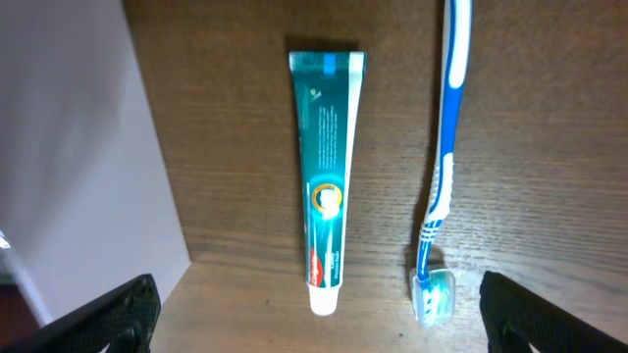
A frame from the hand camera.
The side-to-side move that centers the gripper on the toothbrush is 2.7 inches to the right.
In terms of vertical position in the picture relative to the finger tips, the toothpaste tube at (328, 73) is further up.
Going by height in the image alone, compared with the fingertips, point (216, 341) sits lower.
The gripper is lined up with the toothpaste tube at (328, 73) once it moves 0.3 inches to the right and 2.1 inches up.
